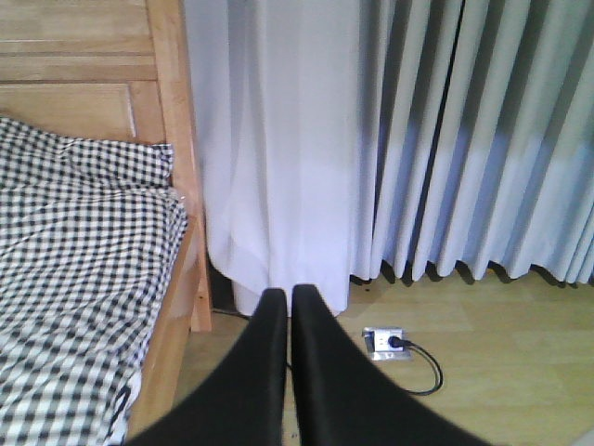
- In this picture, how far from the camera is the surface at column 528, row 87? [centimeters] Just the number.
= 123
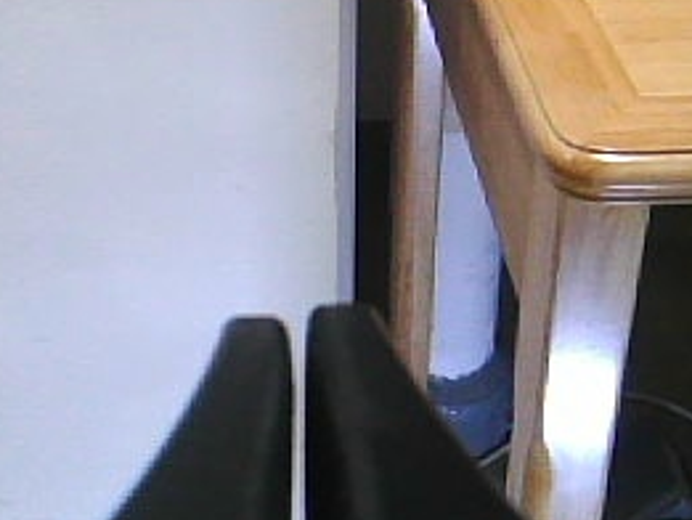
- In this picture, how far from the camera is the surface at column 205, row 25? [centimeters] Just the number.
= 78
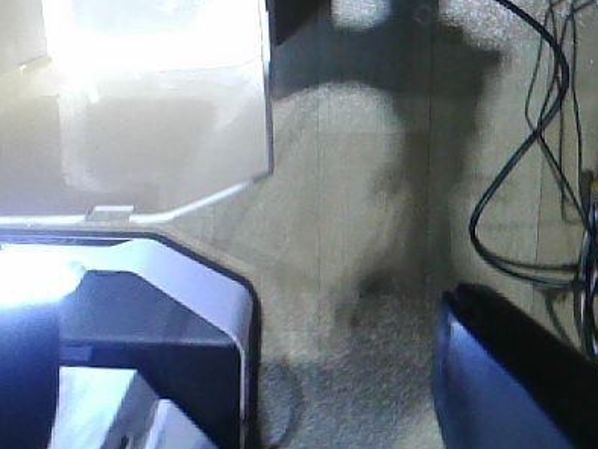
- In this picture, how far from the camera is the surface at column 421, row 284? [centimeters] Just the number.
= 95
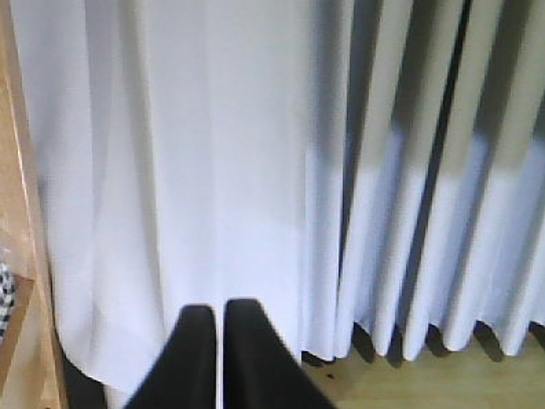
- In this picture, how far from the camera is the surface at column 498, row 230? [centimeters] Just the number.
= 131
